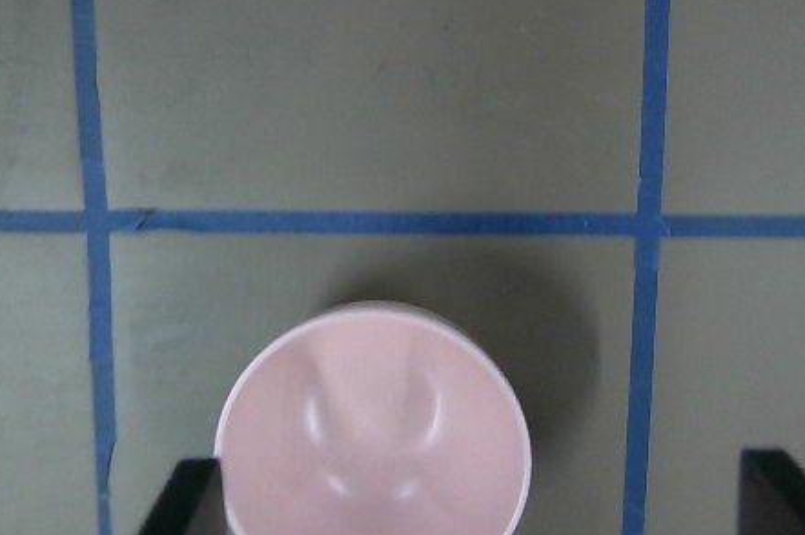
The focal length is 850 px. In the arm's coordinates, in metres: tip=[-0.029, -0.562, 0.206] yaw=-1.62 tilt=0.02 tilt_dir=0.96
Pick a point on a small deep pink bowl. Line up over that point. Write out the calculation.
Small deep pink bowl: at (376, 448)
Where the gripper would land: (455, 260)
Error right in the image: about -0.036 m
Error up in the image: about -0.082 m
Image right, in the arm's axes = (cos(yaw), sin(yaw)) = (cos(-1.62), sin(-1.62)) = (-0.049, -0.999)
Image up, in the arm's axes = (-sin(yaw), cos(yaw)) = (0.999, -0.049)
Move = error right * image right + error up * image up = -0.036 * (-0.049, -0.999) + (-0.082) * (0.999, -0.049) = (-0.080, 0.040) m
Target = tip + move = (-0.029, -0.562) + (-0.080, 0.040) = (-0.109, -0.522) m
Length of the move = sqrt((-0.080)^2 + 0.040^2) = 0.089 m
Already lined up (within 0.02 m)? 0.089 >= 0.02, so no
